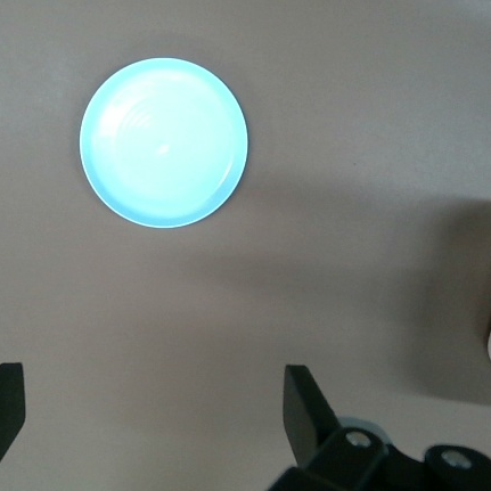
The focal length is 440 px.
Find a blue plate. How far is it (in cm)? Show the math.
Position in the image: (163, 140)
Opposite edges: (163, 58), (163, 227)
Span in the image = 227 - 58 = 169 px
Physical span ≈ 18.5 cm
Depth = focal length × physical span / span in the image = 440 × 18.5 / 169 = 48.2 cm
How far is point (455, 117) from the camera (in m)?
0.497
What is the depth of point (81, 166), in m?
0.511
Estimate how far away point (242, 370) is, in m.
0.555
